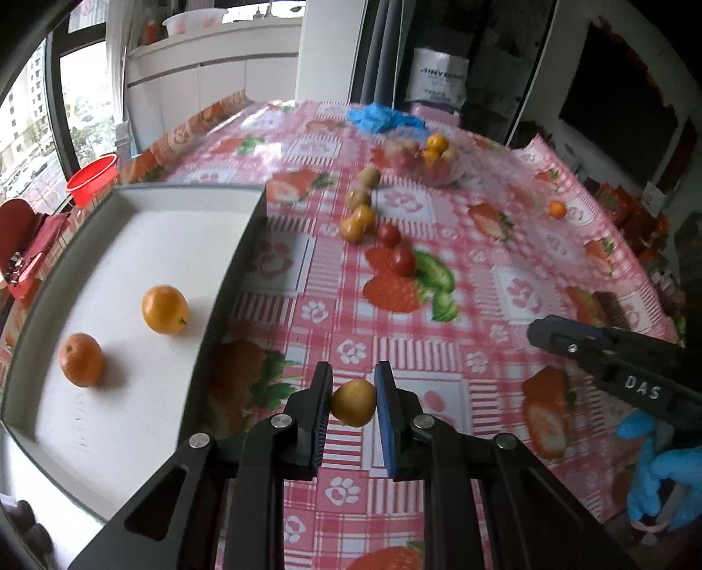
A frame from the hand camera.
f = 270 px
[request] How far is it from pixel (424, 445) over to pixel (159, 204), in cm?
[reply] 32.5cm
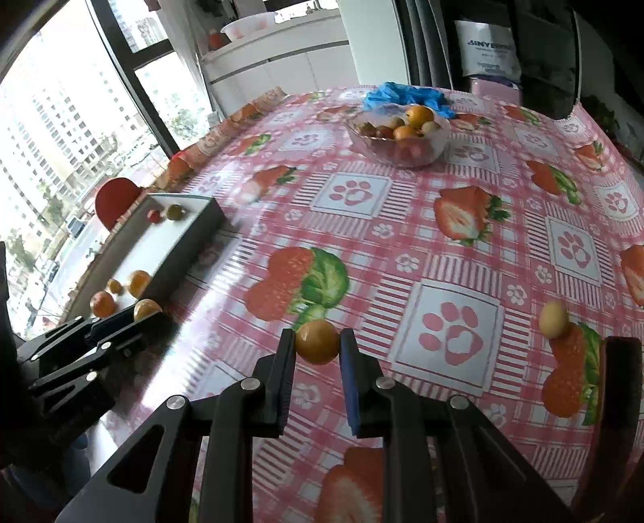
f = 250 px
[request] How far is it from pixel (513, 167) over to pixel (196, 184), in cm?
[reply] 49.8cm
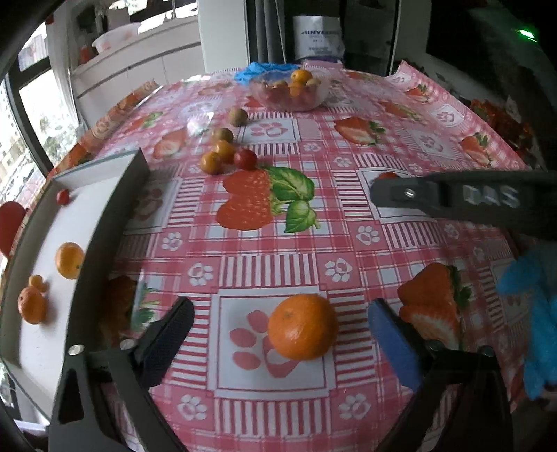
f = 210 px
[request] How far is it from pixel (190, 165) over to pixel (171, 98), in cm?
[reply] 34.4cm
